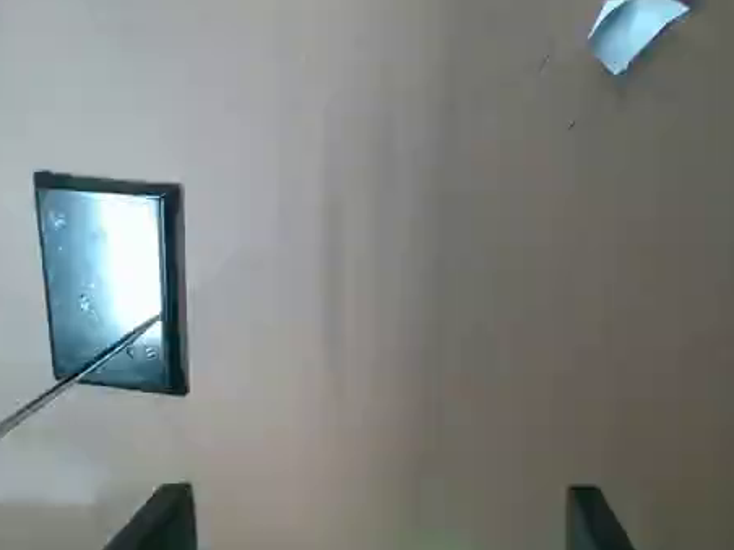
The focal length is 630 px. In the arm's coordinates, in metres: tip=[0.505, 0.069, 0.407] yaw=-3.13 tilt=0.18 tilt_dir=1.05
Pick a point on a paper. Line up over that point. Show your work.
Paper: at (630, 21)
Going straight down, the gripper lands at: (456, 208)
Error right in the picture ≈ 0.136 m
Error up in the picture ≈ 0.148 m
Picture right, in the arm's axes = (cos(yaw), sin(yaw)) = (cos(-3.13), sin(-3.13)) = (-1.000, -0.012)
Picture up, in the arm's axes = (-sin(yaw), cos(yaw)) = (0.012, -1.000)
Move = error right · picture right + error up · picture up = 0.136 · (-1.000, -0.012) + 0.148 · (0.012, -1.000) = (-0.134, -0.150) m
Target = tip + move = (0.505, 0.069) + (-0.134, -0.150) = (0.371, -0.081) m
Distance to move = √((-0.134)² + (-0.150)²) = 0.201 m
Already lined up (within 0.02 m)? 0.201 ≥ 0.02, so no
